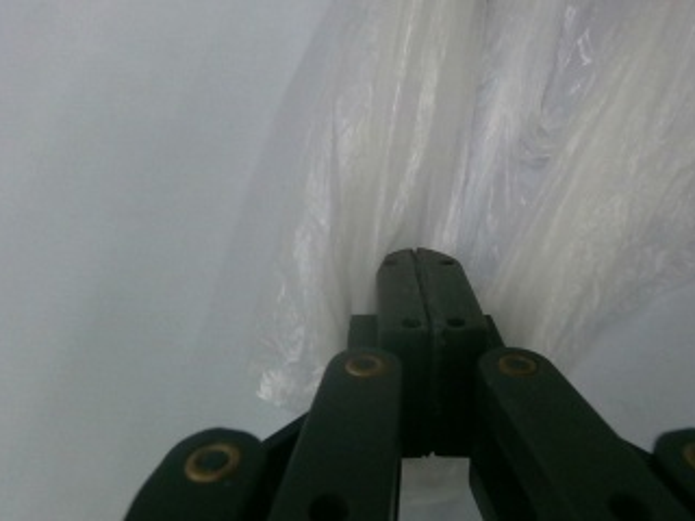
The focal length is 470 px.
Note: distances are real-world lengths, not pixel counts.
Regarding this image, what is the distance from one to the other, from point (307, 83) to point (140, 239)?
6.3cm

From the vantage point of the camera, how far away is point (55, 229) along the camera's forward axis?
13.7 centimetres

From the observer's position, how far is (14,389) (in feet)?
0.44

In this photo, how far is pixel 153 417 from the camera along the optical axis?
138mm

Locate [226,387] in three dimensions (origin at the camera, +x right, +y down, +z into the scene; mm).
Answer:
(-36, 38, 141)

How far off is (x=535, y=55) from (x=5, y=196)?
15.1 cm

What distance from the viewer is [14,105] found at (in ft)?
0.48

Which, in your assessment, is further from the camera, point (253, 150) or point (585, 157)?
point (253, 150)

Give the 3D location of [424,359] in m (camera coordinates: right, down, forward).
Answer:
(0.013, 0.017, 0.079)

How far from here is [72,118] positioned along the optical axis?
142 millimetres

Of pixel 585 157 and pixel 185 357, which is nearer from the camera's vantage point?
pixel 585 157

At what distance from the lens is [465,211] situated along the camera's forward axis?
0.388ft

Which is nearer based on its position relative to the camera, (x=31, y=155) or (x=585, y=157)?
(x=585, y=157)

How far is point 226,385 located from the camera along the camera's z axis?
141 mm

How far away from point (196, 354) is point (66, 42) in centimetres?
10.3

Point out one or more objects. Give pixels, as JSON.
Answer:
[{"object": "clear bag", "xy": [515, 163]}]

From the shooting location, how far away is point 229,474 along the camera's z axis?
57 millimetres

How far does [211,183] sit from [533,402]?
0.10 metres
